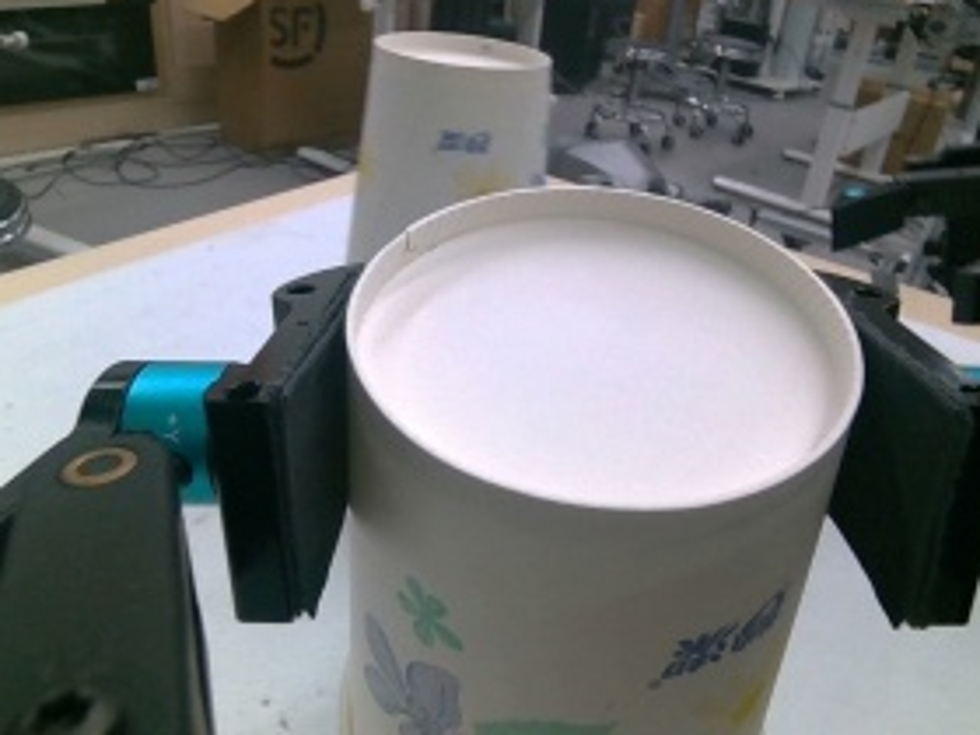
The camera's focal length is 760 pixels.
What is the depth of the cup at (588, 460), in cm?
8.1
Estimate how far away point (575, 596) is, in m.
0.073
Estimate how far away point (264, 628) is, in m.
0.250
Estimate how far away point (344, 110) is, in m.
2.724
